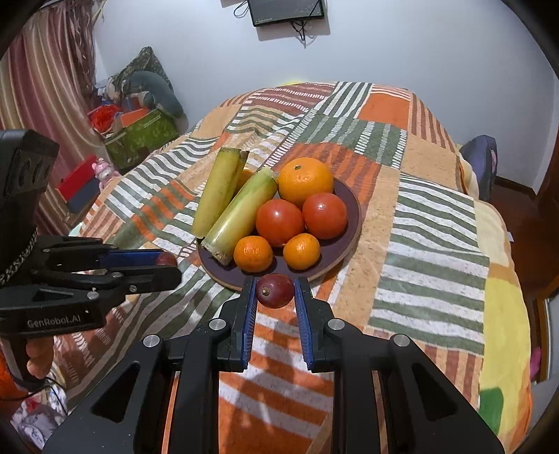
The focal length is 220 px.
Does the point at (268, 337) sit beyond the 9 inches mark from the camera?
Answer: No
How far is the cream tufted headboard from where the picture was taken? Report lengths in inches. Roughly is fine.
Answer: Cream tufted headboard not visible
Depth estimate for the plate, please. Report lengths in inches. Roughly is fine.
Answer: Around 8 inches
